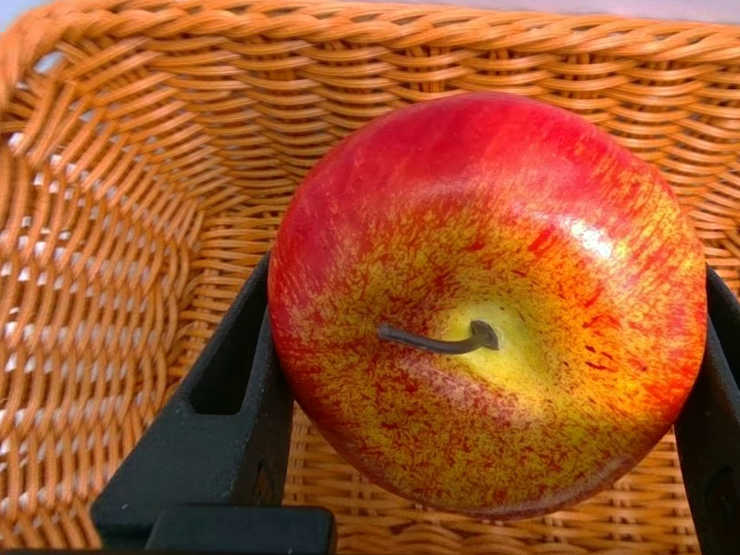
### Is the point at 15,152 located more distant from the camera compared to the point at 578,242? Yes or no?
yes

### Is the point at 78,47 located more distant from the camera compared to the point at 145,489? Yes or no?
yes

### Is the point at 734,65 located more distant from the camera compared to the point at 442,499? Yes or no?
yes

### Is the point at 60,230 located more distant from the camera compared to the red-and-yellow apple @ 487,306? Yes or no?
yes

### What is the true 3D distance from the point at 578,242 to the point at 734,65 (centimetres)? Digits only.
12

